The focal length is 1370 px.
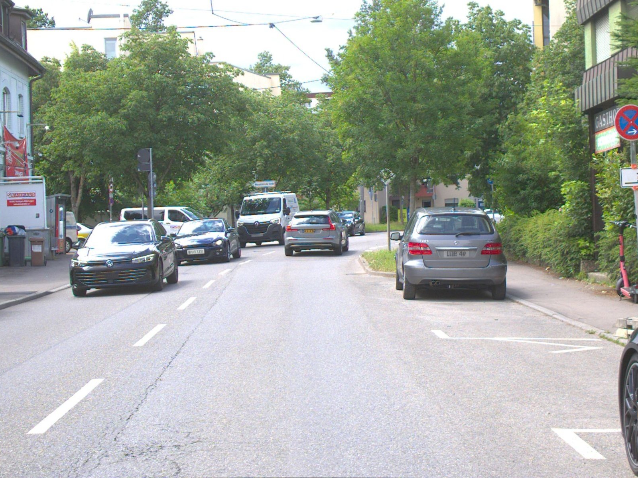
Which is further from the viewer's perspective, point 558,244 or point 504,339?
point 558,244

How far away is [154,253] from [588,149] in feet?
29.3

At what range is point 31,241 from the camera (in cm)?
4264

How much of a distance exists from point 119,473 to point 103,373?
4.90 metres

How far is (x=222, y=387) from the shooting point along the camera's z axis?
37.8 ft

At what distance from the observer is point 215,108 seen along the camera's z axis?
185 ft

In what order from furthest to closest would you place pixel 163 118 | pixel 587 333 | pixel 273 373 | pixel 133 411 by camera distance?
pixel 163 118 → pixel 587 333 → pixel 273 373 → pixel 133 411

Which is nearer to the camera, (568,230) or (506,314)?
(506,314)

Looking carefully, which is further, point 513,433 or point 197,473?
point 513,433

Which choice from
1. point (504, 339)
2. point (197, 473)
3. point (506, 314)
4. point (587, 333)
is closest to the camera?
point (197, 473)

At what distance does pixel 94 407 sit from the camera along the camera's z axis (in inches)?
407

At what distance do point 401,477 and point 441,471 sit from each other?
26cm

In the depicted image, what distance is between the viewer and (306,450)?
8.52 metres

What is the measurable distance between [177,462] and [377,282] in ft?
64.6

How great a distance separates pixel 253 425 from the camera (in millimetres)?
9488

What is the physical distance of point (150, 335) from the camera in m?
16.3

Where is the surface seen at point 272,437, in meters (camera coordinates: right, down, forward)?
(-0.31, 1.31, 9.07)

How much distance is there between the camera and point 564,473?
7.76 meters

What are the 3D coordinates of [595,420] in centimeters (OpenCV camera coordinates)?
(197, 129, 978)

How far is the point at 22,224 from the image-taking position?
42.6 meters

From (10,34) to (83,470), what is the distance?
39796mm

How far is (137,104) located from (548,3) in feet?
66.0

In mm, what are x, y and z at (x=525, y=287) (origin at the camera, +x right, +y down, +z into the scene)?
(3779, 889, 25039)
